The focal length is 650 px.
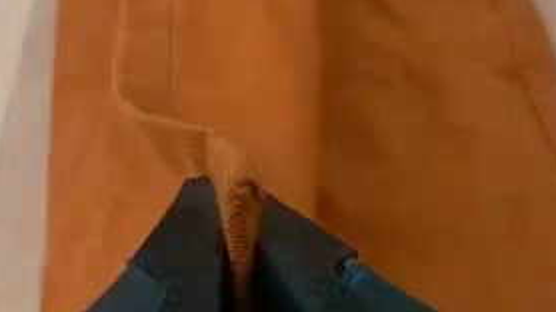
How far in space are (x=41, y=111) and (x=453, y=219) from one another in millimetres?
192

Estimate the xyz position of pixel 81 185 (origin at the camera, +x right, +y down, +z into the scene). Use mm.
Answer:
(-86, 13, 277)

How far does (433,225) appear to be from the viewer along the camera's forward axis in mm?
248

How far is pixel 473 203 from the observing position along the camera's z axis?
25.0 centimetres

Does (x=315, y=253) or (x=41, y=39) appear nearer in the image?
(x=315, y=253)

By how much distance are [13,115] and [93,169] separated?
6.5cm

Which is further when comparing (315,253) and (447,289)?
(447,289)

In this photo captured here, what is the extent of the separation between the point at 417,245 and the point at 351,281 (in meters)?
0.18

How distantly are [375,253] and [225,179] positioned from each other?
0.16 metres

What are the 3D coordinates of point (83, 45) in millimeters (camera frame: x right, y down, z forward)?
(-98, -55, 312)

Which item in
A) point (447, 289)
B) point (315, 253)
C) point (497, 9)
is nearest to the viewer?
point (315, 253)

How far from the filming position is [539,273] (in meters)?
0.24

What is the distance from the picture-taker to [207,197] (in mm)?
96

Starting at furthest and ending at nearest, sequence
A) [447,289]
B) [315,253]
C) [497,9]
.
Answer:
[497,9], [447,289], [315,253]

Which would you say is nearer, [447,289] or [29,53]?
[447,289]

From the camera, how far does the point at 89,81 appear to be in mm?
300

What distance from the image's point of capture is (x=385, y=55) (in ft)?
0.92

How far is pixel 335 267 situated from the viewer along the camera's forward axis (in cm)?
7.6

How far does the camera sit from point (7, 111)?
1.018 feet

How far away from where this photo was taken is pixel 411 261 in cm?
24.4

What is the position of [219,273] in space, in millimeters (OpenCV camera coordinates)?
(-7, 13, 73)

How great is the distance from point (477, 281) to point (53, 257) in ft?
0.54

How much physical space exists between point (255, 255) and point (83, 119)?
0.23 metres
